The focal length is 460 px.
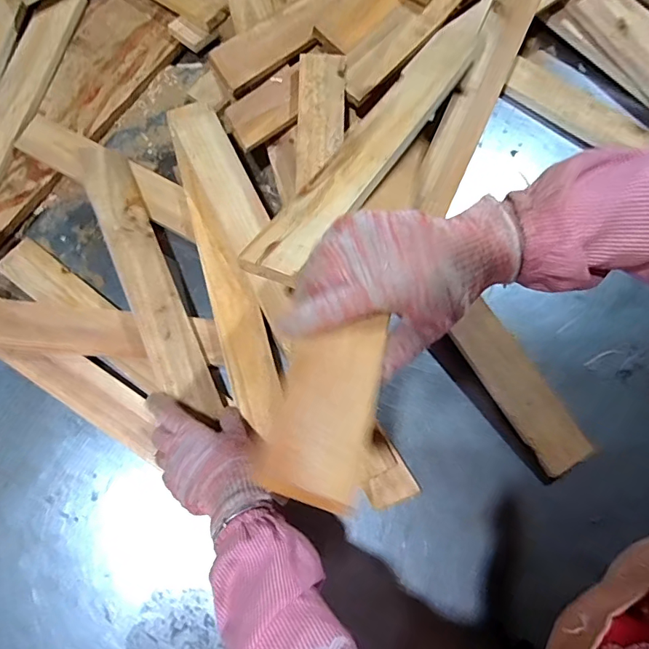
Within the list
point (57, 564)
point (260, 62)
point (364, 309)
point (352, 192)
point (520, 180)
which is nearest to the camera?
point (364, 309)

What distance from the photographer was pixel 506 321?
23.92 inches

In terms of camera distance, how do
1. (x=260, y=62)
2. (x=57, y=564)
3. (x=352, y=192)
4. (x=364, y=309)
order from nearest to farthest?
1. (x=364, y=309)
2. (x=352, y=192)
3. (x=57, y=564)
4. (x=260, y=62)

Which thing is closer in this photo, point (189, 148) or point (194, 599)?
point (194, 599)

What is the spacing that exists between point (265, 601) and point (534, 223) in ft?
1.12

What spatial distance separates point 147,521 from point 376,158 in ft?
1.58

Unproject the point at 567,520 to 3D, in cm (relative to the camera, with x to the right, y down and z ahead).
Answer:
(29.4, 24.1, 57.1)

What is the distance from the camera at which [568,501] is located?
58.0 cm

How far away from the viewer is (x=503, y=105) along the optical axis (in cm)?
70.3

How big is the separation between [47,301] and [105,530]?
0.29 metres

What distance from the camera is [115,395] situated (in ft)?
1.75

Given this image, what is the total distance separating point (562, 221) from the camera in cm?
32.2

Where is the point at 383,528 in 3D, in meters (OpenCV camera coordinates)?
(0.069, 0.244, 0.539)

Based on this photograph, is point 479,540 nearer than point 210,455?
No

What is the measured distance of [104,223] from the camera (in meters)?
0.55

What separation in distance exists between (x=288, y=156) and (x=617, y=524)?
0.62 m

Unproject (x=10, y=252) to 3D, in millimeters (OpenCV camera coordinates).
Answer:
(-421, -96, 583)

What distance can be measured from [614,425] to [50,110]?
34.33 inches

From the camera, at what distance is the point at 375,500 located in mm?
538

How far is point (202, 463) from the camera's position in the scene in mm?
439

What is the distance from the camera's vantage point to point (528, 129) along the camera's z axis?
2.277 feet

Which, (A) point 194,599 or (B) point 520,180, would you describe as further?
(B) point 520,180

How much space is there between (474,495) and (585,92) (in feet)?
1.92
